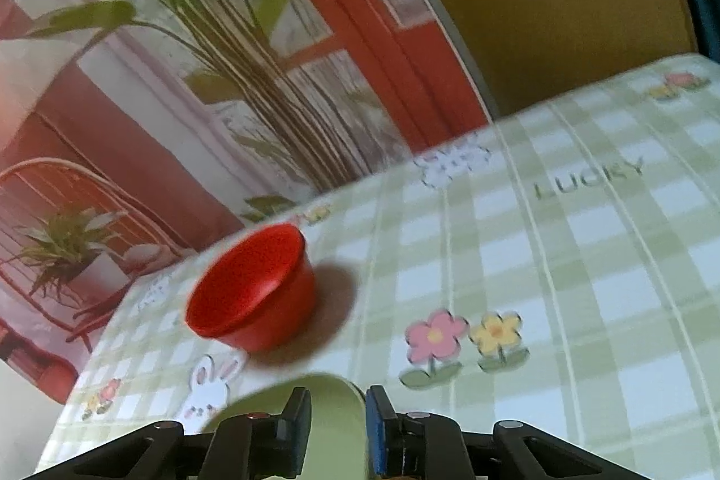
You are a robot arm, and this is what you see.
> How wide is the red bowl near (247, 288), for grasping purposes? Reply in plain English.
Approximately 9.8 cm.
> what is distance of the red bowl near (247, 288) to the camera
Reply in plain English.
Approximately 38.2 cm.
